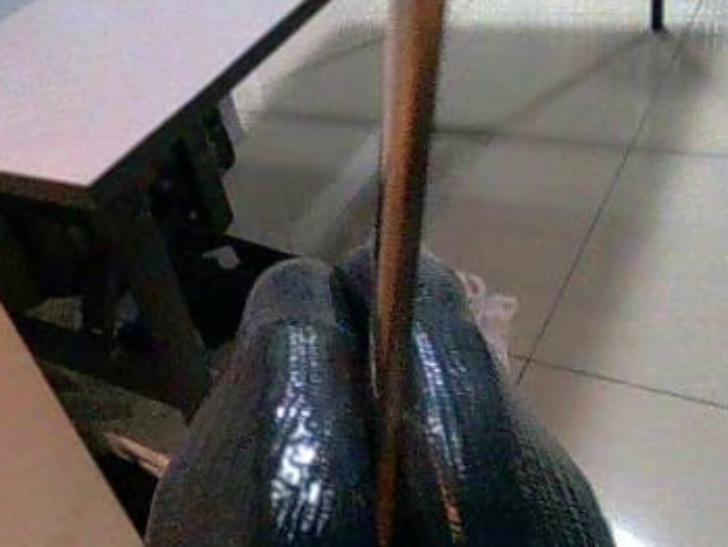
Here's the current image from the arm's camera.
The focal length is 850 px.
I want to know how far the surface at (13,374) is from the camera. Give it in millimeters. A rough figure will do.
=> about 565 millimetres
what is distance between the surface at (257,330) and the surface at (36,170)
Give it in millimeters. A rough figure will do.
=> about 418 millimetres
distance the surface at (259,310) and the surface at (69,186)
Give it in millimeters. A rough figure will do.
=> about 386 millimetres
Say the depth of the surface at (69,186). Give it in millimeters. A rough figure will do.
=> about 437 millimetres
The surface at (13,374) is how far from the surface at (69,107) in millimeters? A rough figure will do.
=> about 191 millimetres
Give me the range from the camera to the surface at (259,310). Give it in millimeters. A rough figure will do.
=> about 84 millimetres
